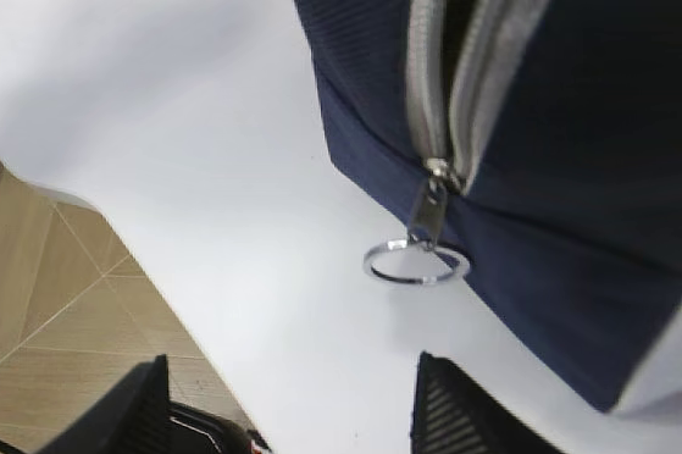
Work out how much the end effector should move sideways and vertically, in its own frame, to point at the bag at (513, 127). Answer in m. Right 0.044 meters and up 0.050 meters.
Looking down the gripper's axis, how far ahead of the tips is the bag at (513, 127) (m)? 0.017 meters.
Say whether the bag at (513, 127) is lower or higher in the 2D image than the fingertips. Higher.
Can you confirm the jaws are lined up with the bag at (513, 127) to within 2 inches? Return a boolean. False
